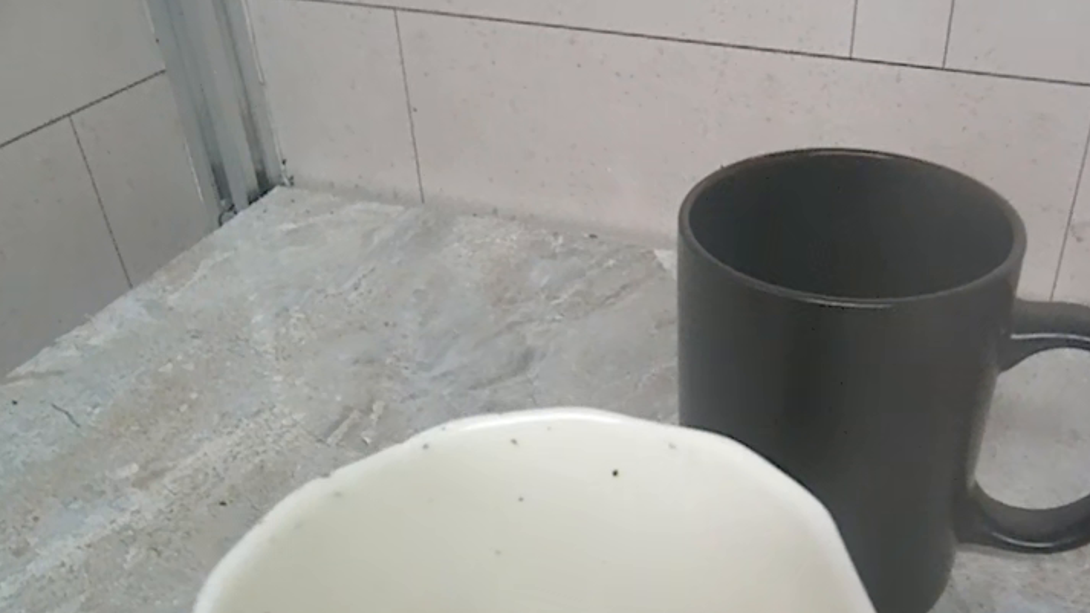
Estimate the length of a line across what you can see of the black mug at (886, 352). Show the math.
Actual size ≈ 13.0 cm
Opposite edges: (711, 176), (1078, 546)
Size in the image = sqrt((1078 - 711)^2 + (546 - 176)^2) = 521 px
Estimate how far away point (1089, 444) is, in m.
0.330
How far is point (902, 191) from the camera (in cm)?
27.1
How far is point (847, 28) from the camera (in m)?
0.416
